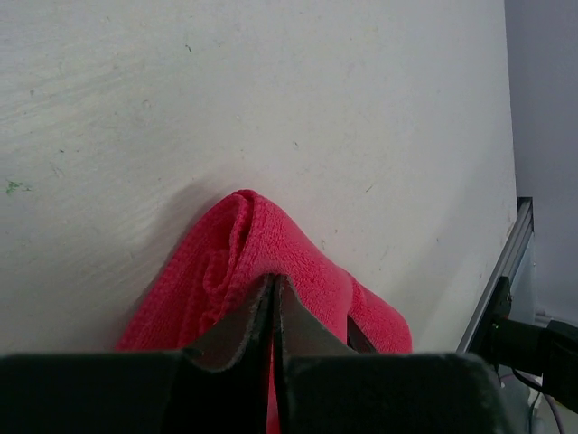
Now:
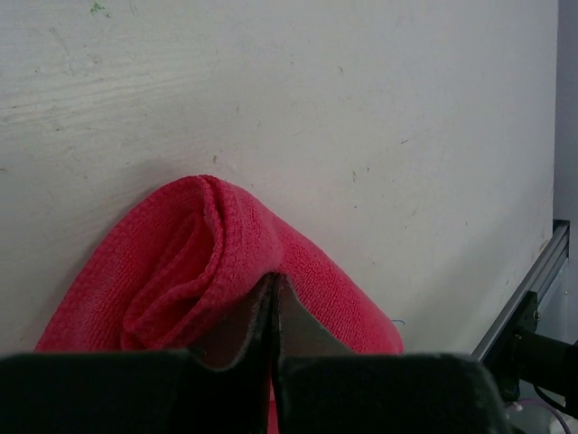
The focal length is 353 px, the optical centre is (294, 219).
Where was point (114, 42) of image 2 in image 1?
[38, 214]
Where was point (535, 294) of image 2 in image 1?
[506, 278]
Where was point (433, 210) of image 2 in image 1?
[405, 241]
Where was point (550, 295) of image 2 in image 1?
[520, 273]
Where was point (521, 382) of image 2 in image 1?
[500, 366]
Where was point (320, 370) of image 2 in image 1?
on the gripper
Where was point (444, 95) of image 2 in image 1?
[403, 126]
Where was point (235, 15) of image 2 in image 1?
[172, 132]
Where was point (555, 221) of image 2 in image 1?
[519, 198]
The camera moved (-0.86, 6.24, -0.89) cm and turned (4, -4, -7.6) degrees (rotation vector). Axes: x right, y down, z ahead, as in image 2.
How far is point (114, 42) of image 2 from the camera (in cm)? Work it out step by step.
Same point in image 1: (38, 214)
Lens distortion: small
Corrected for the turn = (38, 214) rotated by (-4, 4, 7.6) degrees = (75, 208)
Disparity in y = 208 - 42 = 166 px
Pixels from centre = 208 - 219 = -11 px
Depth = (focal length * move down - pixels from centre * move ahead) / disparity = (353 * 6.24 - (-11) * (-0.89)) / 166 = (2202.72 - 9.79) / 166 = 2192.93 / 166 = 13.2 cm
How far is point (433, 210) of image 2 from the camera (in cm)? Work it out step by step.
Same point in image 1: (405, 241)
Lens distortion: small
Corrected for the turn = (405, 241) rotated by (-4, 4, 7.6) degrees = (428, 283)
Disparity in y = 283 - 210 = 73 px
Pixels from centre = 283 - 219 = 64 px
Depth = (focal length * move down - pixels from centre * move ahead) / disparity = (353 * 6.24 - 64 * (-0.89)) / 73 = (2202.72 - (-56.96)) / 73 = 2259.68 / 73 = 31.0 cm
